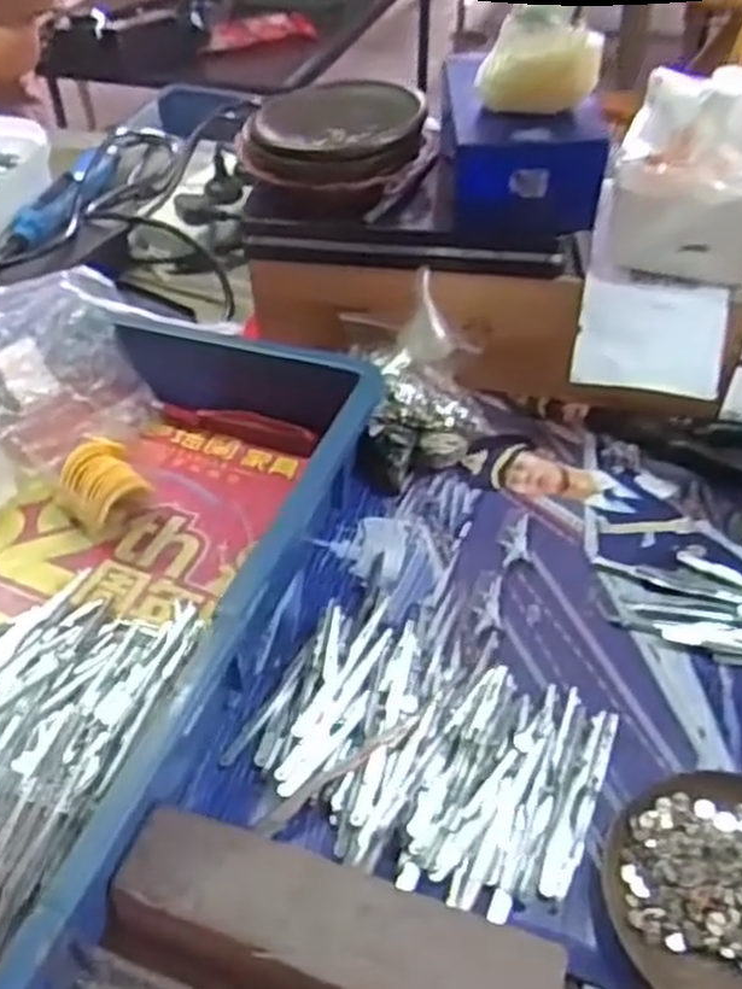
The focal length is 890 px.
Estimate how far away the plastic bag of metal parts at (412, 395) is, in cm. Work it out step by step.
Endpoints: (416, 273), (470, 446)
True size ~ 12.1 cm
Size in pixels = sqrt((470 - 416)**2 + (446 - 273)**2) = 181 px
Distance from the camera = focal length * true size / size in pixels = 890 * 12.1 / 181 = 59.5 cm
